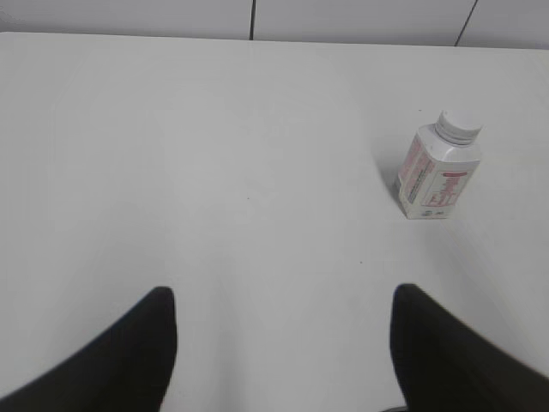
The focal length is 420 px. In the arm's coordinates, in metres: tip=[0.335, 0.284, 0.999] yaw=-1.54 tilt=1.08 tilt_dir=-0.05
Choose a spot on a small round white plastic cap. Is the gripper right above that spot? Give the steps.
Small round white plastic cap: pixel (458, 129)
Going straight down, the gripper lands: below the picture
Gap right in the picture ≈ 0.149 m
Gap up in the picture ≈ 0.198 m
Picture right, in the arm's axes = (cos(yaw), sin(yaw)) = (cos(-1.54), sin(-1.54)) = (0.031, -1.000)
Picture up, in the arm's axes = (-sin(yaw), cos(yaw)) = (1.000, 0.031)
Move = gap right * picture right + gap up * picture up = 0.149 * (0.031, -1.000) + 0.198 * (1.000, 0.031) = (0.203, -0.143) m
Goal = tip + move = (0.335, 0.284) + (0.203, -0.143) = (0.538, 0.141) m
Length of the move = sqrt(0.203^2 + (-0.143)^2) = 0.248 m
Lined up (within 0.02 m)? 0.248 >= 0.02, so no
